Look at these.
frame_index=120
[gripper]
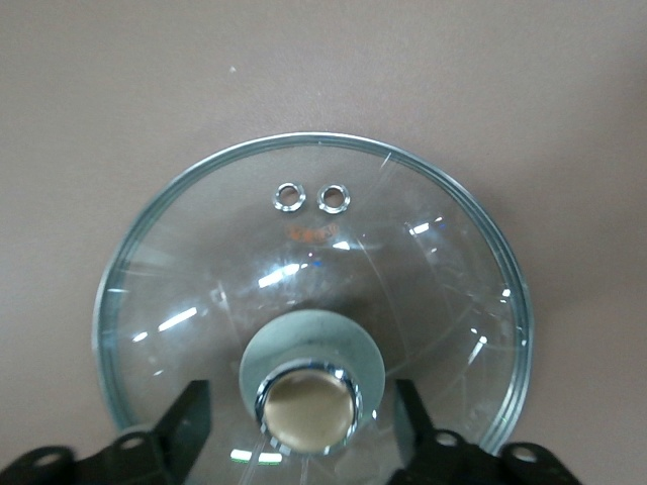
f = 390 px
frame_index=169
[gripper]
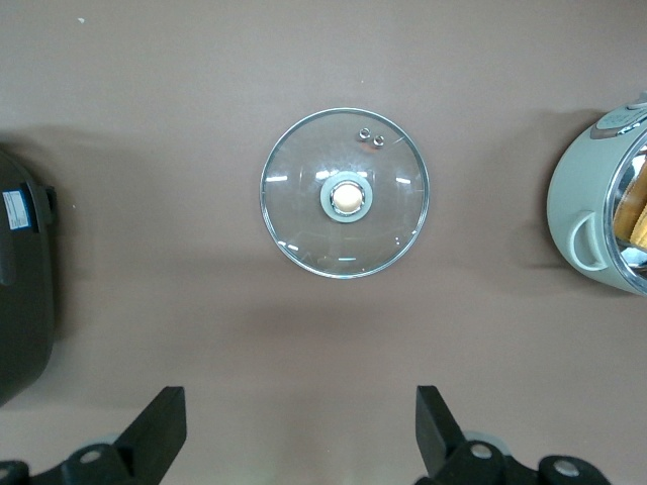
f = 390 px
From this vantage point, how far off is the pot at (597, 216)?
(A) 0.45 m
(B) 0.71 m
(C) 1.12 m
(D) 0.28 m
A

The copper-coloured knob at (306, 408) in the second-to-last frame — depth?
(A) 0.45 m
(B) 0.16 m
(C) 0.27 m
B

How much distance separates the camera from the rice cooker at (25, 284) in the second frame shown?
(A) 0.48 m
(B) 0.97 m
A

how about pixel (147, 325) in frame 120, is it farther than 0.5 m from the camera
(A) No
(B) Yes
A

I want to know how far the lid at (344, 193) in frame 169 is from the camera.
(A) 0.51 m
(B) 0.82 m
A

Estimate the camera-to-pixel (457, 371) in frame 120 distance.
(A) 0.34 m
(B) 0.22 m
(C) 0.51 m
B

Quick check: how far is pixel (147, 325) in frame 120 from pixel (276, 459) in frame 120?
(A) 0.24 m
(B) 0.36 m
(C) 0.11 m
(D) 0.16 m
C

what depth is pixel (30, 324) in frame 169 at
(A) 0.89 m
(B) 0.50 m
B

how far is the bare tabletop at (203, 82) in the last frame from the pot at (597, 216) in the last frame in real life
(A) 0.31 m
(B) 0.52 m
B

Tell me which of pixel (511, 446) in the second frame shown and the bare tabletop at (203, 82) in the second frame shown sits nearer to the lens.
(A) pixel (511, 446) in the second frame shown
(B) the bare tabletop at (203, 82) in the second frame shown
B

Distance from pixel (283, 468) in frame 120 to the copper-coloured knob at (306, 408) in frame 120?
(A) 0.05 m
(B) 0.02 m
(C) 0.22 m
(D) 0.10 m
D

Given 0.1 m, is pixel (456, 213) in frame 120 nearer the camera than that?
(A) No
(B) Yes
A

